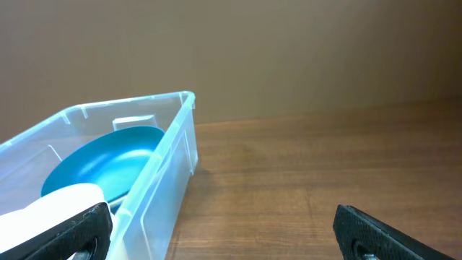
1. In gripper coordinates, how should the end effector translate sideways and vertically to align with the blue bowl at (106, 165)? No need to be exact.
0.23 metres to the left and 0.17 metres down
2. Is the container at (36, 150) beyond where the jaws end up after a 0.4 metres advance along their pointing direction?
No
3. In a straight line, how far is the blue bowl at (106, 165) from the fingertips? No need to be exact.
0.41 metres
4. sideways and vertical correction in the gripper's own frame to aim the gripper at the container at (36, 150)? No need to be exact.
0.32 metres to the left and 0.12 metres down
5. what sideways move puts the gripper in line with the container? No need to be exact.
0.32 metres to the left
